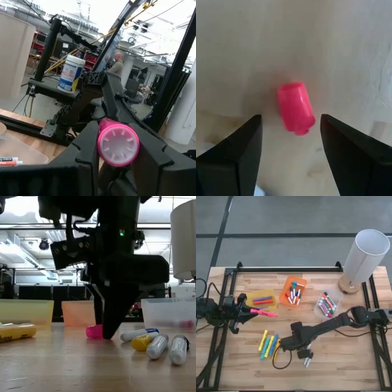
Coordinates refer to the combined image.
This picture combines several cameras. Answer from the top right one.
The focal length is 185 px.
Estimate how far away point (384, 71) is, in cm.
11.8
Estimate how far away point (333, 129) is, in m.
0.089
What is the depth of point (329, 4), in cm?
10.0
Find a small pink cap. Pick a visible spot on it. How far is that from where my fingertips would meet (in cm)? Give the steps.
Where the fingertips would meet: pixel (295, 124), depth: about 10.9 cm
Small pink cap: pixel (296, 108), depth: about 10.2 cm
Ahead = object depth - fingertip depth = 10.2 - 10.9 = -0.7 cm
Right of the fingertips: about 0.0 cm
Down from the fingertips: about -1.0 cm
Total distance = sqrt(ahead^2 + right^2 + down^2) = sqrt((-0.7)^2 + 0.0^2 + (-1.0)^2) = 1.2 cm
